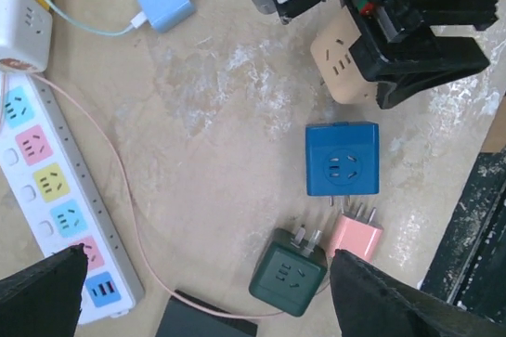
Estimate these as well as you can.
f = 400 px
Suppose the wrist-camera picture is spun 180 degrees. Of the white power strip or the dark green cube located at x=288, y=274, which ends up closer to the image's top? the dark green cube
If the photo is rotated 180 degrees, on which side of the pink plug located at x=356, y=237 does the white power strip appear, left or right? right
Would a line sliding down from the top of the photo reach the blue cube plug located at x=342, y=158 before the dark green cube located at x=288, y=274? yes
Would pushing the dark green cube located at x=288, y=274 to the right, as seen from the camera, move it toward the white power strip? no
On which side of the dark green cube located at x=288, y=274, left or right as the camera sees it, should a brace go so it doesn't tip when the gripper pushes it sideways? right
